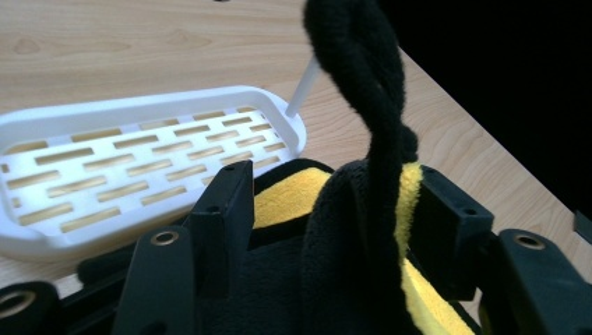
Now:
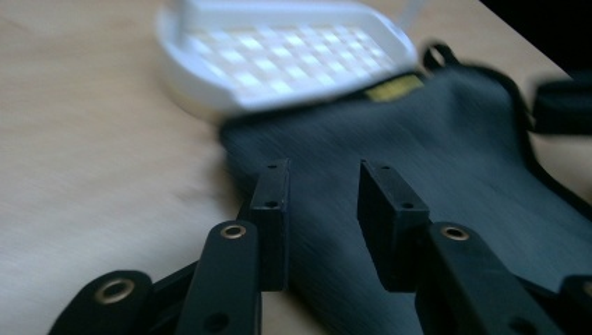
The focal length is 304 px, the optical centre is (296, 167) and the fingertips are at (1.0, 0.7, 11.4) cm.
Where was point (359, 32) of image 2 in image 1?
[256, 117]
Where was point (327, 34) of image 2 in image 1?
[213, 124]
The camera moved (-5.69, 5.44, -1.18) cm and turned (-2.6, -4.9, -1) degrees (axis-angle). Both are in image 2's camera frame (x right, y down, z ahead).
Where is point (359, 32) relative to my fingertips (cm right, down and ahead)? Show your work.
In image 1: (256, 117)
Lens distortion: small
Corrected for the turn = (256, 117) rotated by (2.6, 4.9, 1) degrees = (283, 103)
Disparity in x = 283 − 359 = -76 px
Pixels from centre = 283 − 296 = -13 px
Depth = (focal length × move right − pixels from centre × move ahead) ÷ disparity = (304 × (-5.69) − (-13) × (-1.18)) ÷ (-76) = (-1729.76 − 15.34) ÷ (-76) = -1745.1 ÷ (-76) = 23.0 cm
Right of the camera = (x − centre x) × depth ÷ focal length = (359 − 296) × 23.0 ÷ 304 = 4.8 cm
Down from the camera = (y − centre y) × depth ÷ focal length = (32 − 167) × 23.0 ÷ 304 = -10.2 cm
Offset = (right, down, depth) − fingertips = (4.8, -10.2, 23.0) − (1.0, 0.7, 11.4) = (3.8, -10.9, 11.6) cm
Would the fingertips close on that exact spot? no
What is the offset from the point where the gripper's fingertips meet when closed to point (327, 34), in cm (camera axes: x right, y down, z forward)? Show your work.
In image 1: (213, 124)
Lens distortion: small
Corrected for the turn = (213, 124) rotated by (2.6, 4.9, 1) degrees = (241, 110)
Disparity in x = 241 − 327 = -86 px
Pixels from centre = 241 − 296 = -55 px
Depth = (focal length × move right − pixels from centre × move ahead) ÷ disparity = (304 × (-5.69) − (-55) × (-1.18)) ÷ (-86) = (-1729.76 − 64.9) ÷ (-86) = -1794.66 ÷ (-86) = 20.9 cm
Right of the camera = (x − centre x) × depth ÷ focal length = (327 − 296) × 20.9 ÷ 304 = 2.1 cm
Down from the camera = (y − centre y) × depth ÷ focal length = (34 − 167) × 20.9 ÷ 304 = -9.1 cm
Offset = (right, down, depth) − fingertips = (2.1, -9.1, 20.9) − (1.0, 0.7, 11.4) = (1.1, -9.8, 9.5) cm
Would the fingertips close on that exact spot? no
